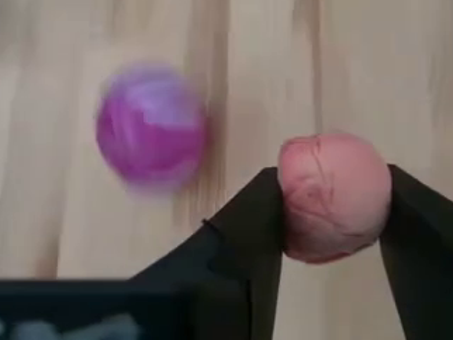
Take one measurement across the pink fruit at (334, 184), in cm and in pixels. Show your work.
Actual size ≈ 2.6 cm
Edge pixels: (330, 134), (342, 257)
Size in the image = sqrt((342 - 330)^2 + (257 - 134)^2) = 124 px
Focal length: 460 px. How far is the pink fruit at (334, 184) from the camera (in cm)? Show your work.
Depth = focal length * actual size / size in the image = 460 * 2.6 / 124 = 9.6 cm
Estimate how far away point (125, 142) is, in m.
0.181
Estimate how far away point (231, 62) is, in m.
0.226
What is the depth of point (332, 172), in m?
0.091
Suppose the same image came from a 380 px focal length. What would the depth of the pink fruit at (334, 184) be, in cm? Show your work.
Depth = focal length * actual size / size in the image = 380 * 2.6 / 124 = 8.0 cm
